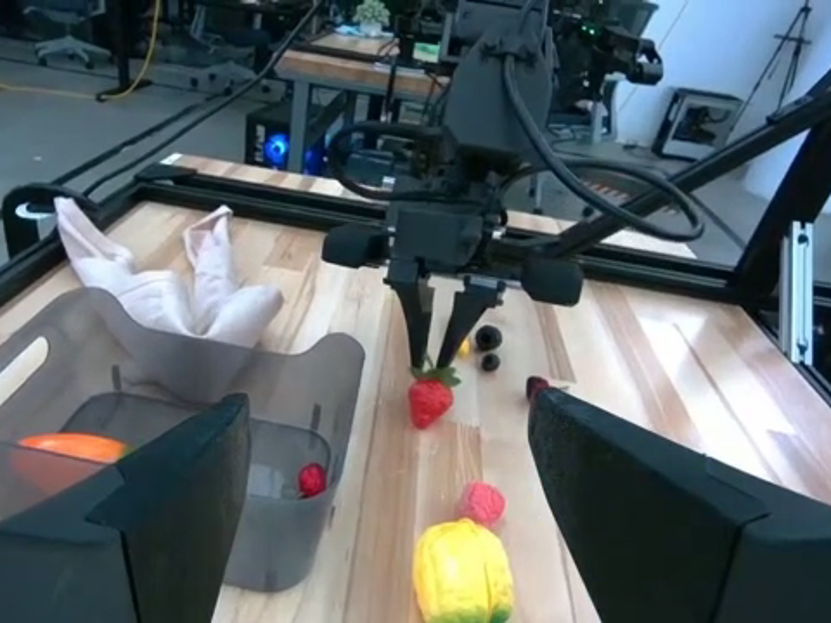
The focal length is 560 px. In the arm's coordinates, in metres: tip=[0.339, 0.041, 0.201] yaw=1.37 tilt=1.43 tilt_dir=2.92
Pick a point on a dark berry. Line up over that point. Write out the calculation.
Dark berry: at (487, 338)
Spot straight below the gripper: below the picture
Offset right in the picture ~ 0.147 m
Offset up in the picture ~ 0.346 m
Picture right, in the arm's axes = (cos(yaw), sin(yaw)) = (cos(1.37), sin(1.37)) = (0.199, 0.980)
Picture up, in the arm's axes = (-sin(yaw), cos(yaw)) = (-0.980, 0.199)
Move = offset right * picture right + offset up * picture up = 0.147 * (0.199, 0.980) + 0.346 * (-0.980, 0.199) = (-0.310, 0.213) m
Goal = tip + move = (0.339, 0.041) + (-0.310, 0.213) = (0.029, 0.254) m
Length of the move = sqrt((-0.310)**2 + 0.213**2) = 0.376 m
Already lined up (within 0.02 m)? 0.376 >= 0.02, so no
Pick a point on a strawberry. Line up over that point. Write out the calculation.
Strawberry: at (428, 391)
Spot straight below the gripper: below the picture
Offset right in the picture ~ 0.079 m
Offset up in the picture ~ 0.250 m
Picture right, in the arm's axes = (cos(yaw), sin(yaw)) = (cos(1.37), sin(1.37)) = (0.199, 0.980)
Picture up, in the arm's axes = (-sin(yaw), cos(yaw)) = (-0.980, 0.199)
Move = offset right * picture right + offset up * picture up = 0.079 * (0.199, 0.980) + 0.250 * (-0.980, 0.199) = (-0.229, 0.127) m
Goal = tip + move = (0.339, 0.041) + (-0.229, 0.127) = (0.110, 0.168) m
Length of the move = sqrt((-0.229)**2 + 0.127**2) = 0.262 m
Already lined up (within 0.02 m)? 0.262 >= 0.02, so no
